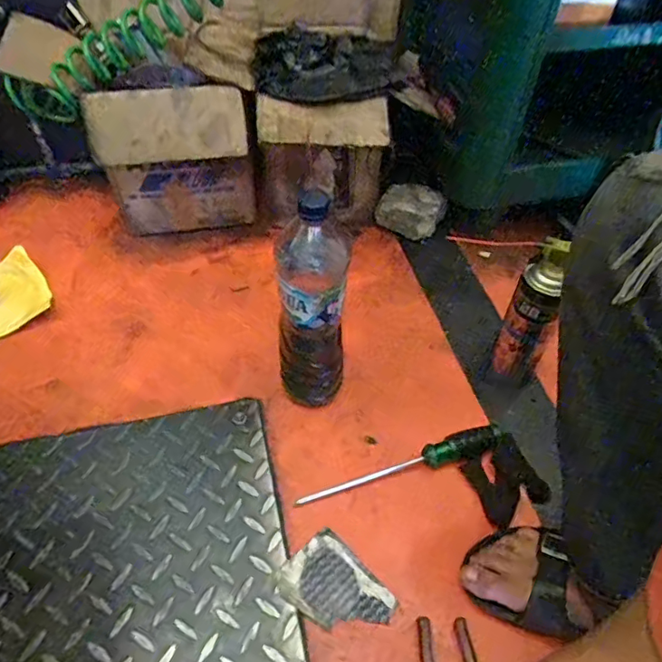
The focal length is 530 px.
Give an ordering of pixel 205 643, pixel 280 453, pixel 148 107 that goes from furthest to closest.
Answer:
pixel 148 107 → pixel 280 453 → pixel 205 643

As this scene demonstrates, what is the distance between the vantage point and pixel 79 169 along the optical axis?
3.494 ft

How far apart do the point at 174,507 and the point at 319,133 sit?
0.541 metres

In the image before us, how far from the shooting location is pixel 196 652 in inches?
21.19

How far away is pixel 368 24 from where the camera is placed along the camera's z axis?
0.971 metres

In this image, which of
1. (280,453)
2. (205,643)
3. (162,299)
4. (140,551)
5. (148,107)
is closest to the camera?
(205,643)

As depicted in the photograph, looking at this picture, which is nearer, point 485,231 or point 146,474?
point 146,474

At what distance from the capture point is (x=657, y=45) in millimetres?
794

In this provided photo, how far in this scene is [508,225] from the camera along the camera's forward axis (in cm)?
93.2

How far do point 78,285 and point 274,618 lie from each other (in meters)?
0.599

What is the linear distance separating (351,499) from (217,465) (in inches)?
6.82

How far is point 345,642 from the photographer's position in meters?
0.550

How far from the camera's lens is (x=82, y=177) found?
107.5cm

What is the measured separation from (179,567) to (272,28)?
0.872m

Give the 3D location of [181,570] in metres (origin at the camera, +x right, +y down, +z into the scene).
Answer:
(-0.164, 0.264, 0.589)

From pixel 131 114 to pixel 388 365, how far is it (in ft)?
1.710

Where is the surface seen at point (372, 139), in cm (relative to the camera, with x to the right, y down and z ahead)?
(6.0, -27.5, 76.5)

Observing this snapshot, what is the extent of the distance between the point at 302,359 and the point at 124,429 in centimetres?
26.2

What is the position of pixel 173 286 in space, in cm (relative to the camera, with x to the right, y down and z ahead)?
(-26.2, -7.4, 89.5)

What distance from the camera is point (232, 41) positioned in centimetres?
88.2

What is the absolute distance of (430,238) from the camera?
952 millimetres

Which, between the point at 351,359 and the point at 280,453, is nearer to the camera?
the point at 280,453

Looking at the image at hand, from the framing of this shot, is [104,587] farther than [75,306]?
No
